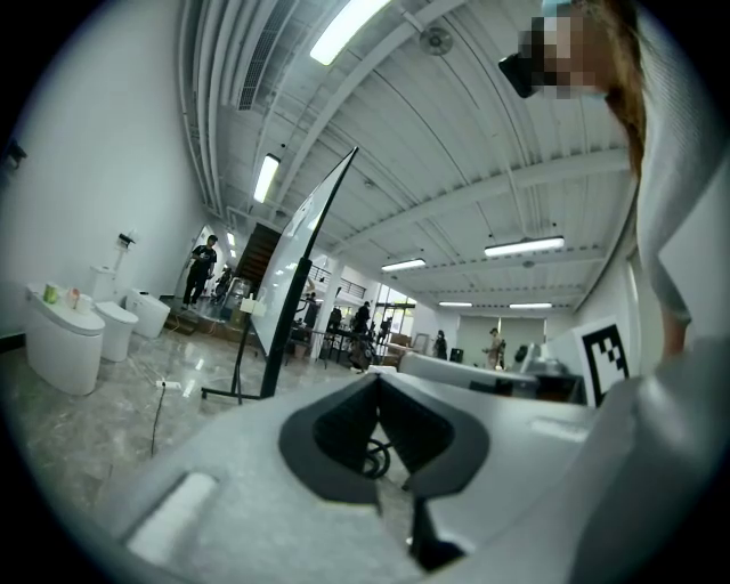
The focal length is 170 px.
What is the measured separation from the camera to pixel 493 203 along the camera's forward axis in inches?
71.61

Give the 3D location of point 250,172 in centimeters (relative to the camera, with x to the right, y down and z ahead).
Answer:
(-200.6, -189.1, 213.6)

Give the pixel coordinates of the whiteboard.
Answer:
(305,234)

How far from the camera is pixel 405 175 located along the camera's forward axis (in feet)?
6.06

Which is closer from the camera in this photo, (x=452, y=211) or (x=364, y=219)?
(x=452, y=211)

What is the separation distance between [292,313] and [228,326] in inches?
141.49

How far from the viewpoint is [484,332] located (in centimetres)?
439.9

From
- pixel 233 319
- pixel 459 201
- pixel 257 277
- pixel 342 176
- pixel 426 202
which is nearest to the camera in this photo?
pixel 342 176

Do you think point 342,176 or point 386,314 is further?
point 386,314

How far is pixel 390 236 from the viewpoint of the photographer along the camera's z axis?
3.28 metres

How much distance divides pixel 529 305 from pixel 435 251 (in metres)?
3.20

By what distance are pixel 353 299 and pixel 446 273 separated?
2.39 m

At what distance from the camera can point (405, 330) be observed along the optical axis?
4.45 m

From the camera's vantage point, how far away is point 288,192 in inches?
100.33

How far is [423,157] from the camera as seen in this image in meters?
1.56

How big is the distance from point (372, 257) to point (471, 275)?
2509mm

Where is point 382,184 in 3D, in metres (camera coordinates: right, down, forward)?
(0.126, -1.386, 2.079)

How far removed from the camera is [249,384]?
1.58 meters
